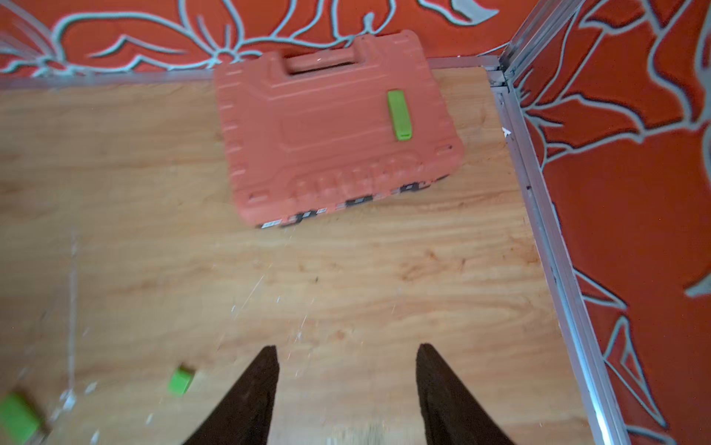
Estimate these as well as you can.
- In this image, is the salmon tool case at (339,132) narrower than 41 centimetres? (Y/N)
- Y
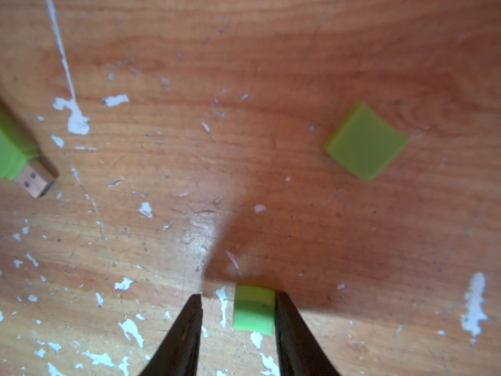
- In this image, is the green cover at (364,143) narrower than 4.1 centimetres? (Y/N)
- Y
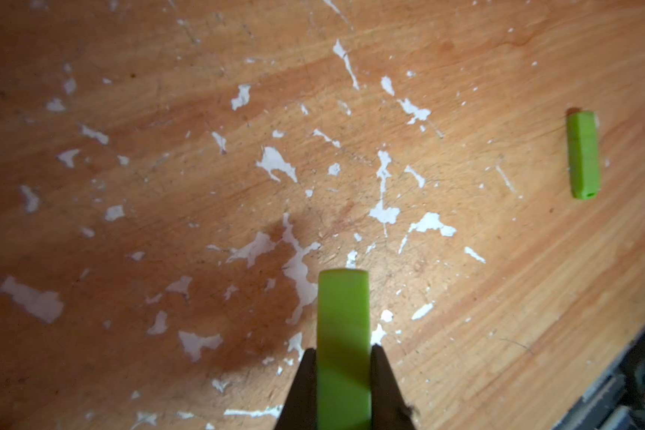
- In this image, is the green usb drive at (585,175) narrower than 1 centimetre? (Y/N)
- N
